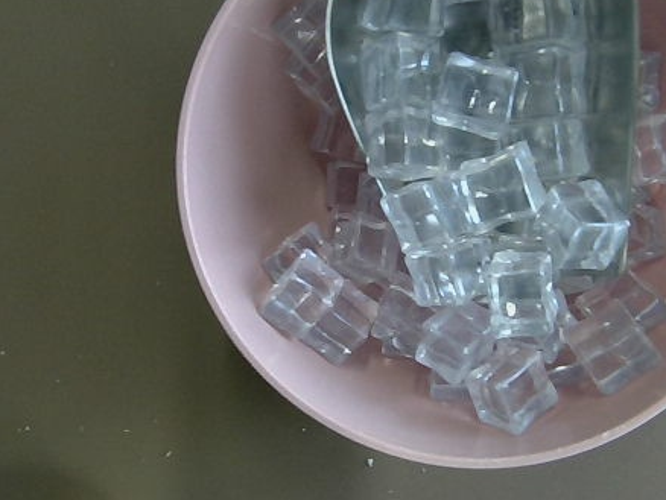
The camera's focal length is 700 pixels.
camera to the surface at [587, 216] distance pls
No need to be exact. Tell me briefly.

It's about 232 millimetres away.

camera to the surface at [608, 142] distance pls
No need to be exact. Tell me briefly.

It's about 239 millimetres away.

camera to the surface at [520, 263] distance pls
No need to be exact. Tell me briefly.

It's about 242 millimetres away.

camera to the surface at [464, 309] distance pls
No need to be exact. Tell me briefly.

It's about 249 millimetres away.

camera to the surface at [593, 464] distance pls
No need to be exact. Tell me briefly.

It's about 322 millimetres away.

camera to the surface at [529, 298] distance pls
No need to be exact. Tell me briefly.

It's about 240 millimetres away.

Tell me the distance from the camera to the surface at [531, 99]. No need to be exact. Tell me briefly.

Its depth is about 240 millimetres.

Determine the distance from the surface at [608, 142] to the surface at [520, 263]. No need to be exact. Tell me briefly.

That's roughly 51 millimetres.

